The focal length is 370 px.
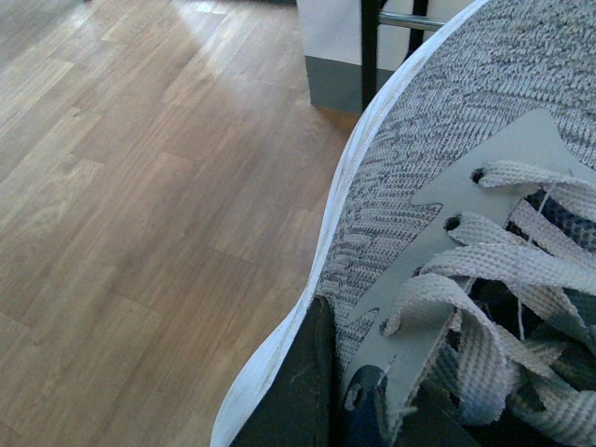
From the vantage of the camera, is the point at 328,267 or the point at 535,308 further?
the point at 328,267

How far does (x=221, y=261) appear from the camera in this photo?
2.171 ft

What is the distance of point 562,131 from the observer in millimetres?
80

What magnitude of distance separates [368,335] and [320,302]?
1.3cm

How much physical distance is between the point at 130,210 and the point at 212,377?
0.388 meters

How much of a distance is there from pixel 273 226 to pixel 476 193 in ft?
2.003

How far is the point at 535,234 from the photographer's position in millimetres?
73

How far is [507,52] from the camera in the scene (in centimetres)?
9.7

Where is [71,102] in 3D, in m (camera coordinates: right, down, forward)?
(-0.594, -0.329, 0.965)

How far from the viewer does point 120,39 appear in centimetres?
105.4

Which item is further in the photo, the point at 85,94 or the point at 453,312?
the point at 85,94

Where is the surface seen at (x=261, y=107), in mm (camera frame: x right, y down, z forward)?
(-84, -279, 855)

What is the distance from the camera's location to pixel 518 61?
9.4 cm

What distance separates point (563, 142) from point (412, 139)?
0.034m

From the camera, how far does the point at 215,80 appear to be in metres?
0.921

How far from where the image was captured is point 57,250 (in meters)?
0.734

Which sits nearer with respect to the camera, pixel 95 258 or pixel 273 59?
pixel 95 258
